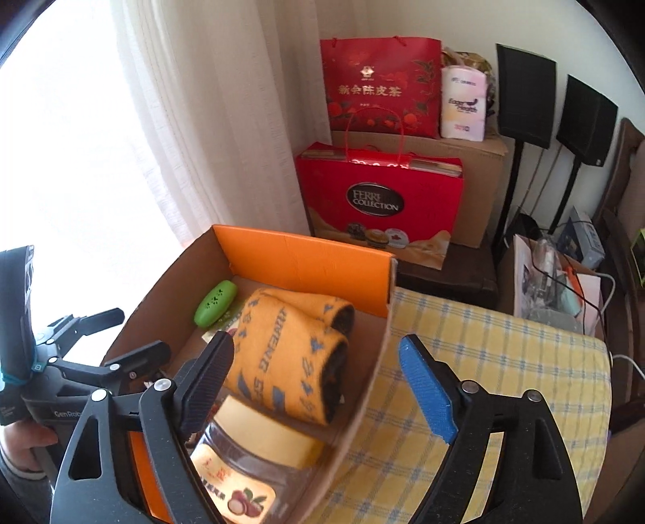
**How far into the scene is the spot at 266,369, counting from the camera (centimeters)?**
19.5 cm

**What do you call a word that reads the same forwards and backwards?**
A palindrome

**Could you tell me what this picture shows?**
A black gripper reaches over an open box holding a rolled orange cloth, a jar and a green object, beside a checked tablecloth, with red gift bags and black speakers behind.

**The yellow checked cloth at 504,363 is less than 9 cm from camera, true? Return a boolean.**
false

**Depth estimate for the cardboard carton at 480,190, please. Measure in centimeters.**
41.8 cm

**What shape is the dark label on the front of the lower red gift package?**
Oval

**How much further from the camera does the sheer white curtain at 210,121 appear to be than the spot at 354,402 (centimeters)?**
5.8 cm

